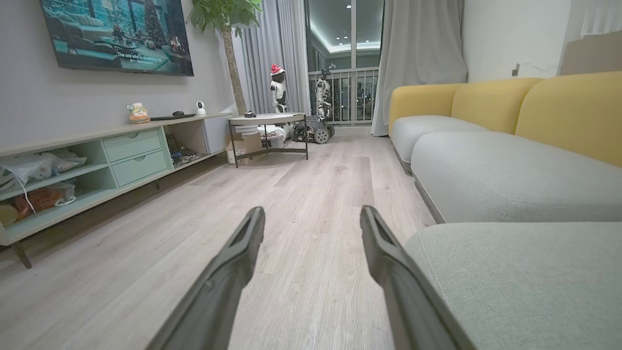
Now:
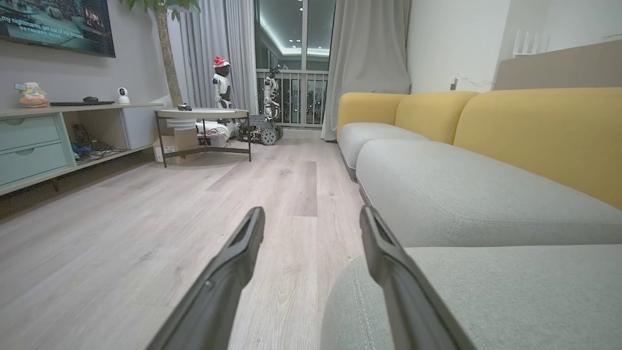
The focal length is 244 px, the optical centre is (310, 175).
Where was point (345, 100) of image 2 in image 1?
[397, 95]
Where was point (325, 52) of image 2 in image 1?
[373, 45]
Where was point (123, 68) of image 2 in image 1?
[199, 84]
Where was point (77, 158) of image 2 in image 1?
[173, 162]
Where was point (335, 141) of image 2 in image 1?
[387, 136]
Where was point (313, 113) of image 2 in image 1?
[363, 110]
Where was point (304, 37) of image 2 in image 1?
[354, 34]
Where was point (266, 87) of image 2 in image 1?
[318, 89]
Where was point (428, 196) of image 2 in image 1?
[483, 183]
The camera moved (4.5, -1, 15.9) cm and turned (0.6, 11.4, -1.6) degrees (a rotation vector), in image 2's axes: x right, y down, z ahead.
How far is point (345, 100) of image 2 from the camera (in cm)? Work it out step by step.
In image 1: (397, 95)
Lens distortion: small
With the camera's turn undone = (397, 95) rotated by (-0.6, -11.4, 1.6) degrees = (347, 103)
Disparity in y = 103 - 100 = 3 px, too small to triangulate
Depth by eye ≈ 278.1 cm
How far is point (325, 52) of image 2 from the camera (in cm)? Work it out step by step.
In image 1: (373, 45)
Lens distortion: small
With the camera's turn undone = (373, 45) rotated by (-0.6, -11.4, 1.6) degrees = (326, 53)
Disparity in x = 326 - 325 = 1 px, too small to triangulate
Depth by eye ≈ 366.0 cm
